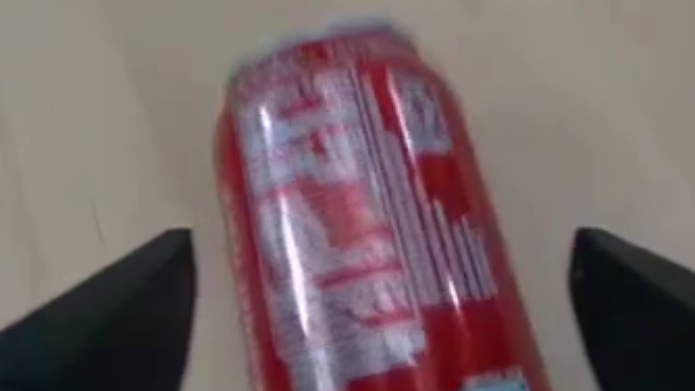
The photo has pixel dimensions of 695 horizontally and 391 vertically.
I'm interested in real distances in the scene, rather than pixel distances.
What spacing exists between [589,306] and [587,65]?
0.429 ft

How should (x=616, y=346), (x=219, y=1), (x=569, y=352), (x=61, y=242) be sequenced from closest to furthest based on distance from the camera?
1. (x=616, y=346)
2. (x=569, y=352)
3. (x=61, y=242)
4. (x=219, y=1)

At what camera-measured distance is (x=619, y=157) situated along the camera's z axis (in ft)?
0.67

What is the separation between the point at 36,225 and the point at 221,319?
0.07 meters

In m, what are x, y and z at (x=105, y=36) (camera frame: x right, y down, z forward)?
(-0.087, -0.057, 0.236)

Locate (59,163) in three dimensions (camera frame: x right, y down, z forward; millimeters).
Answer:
(-97, -11, 223)

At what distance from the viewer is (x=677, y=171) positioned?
202mm

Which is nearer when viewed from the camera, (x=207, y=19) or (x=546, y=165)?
(x=546, y=165)

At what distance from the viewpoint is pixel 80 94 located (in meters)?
0.23

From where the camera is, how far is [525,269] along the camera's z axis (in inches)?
7.78

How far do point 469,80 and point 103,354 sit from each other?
0.555 ft

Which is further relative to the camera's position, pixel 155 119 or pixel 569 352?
pixel 155 119

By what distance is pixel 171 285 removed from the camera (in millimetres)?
89

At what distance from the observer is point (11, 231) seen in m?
0.22

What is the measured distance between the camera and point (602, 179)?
0.666ft

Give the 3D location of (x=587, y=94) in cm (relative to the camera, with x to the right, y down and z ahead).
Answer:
(7.4, -3.2, 21.2)

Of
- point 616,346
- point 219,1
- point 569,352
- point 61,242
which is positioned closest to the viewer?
point 616,346

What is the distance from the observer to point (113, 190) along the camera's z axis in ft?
0.71

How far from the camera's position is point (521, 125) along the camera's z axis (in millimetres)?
211

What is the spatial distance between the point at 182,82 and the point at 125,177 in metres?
0.04

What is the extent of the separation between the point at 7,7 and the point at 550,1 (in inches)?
7.71

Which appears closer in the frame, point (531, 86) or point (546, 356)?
point (546, 356)
